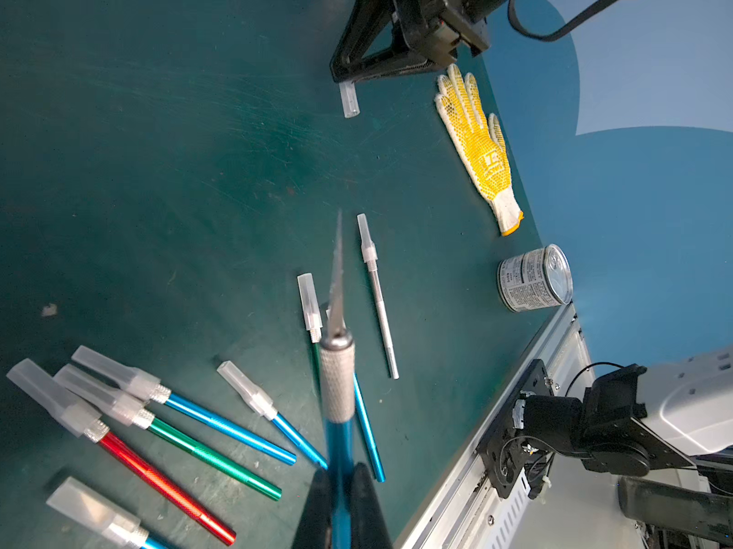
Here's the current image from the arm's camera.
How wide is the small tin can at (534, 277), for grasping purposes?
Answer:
I'd estimate 0.095 meters.
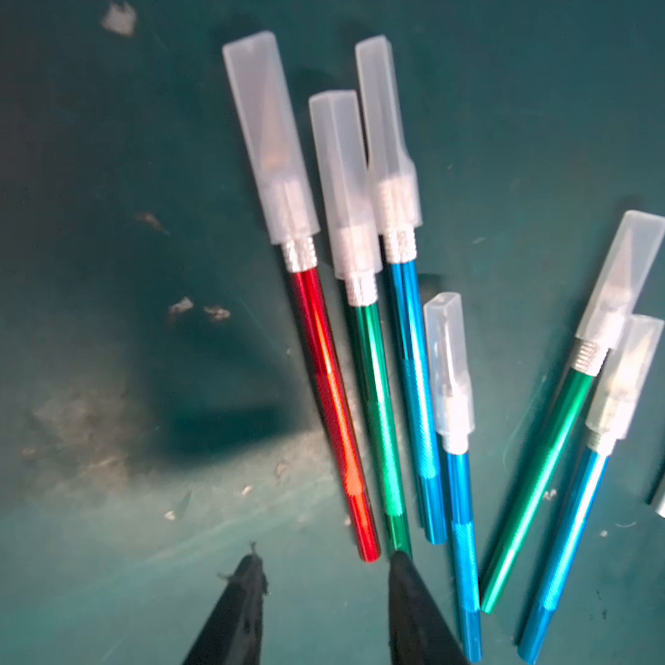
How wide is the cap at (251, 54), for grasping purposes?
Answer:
I'd estimate 0.012 meters.
